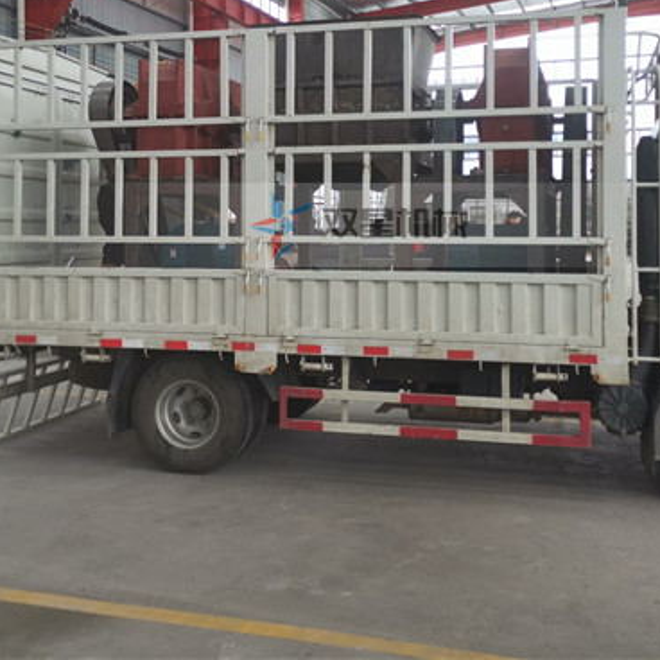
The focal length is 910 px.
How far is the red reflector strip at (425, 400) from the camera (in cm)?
527.7
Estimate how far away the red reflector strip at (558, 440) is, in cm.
509.7
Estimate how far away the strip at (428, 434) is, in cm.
527.4
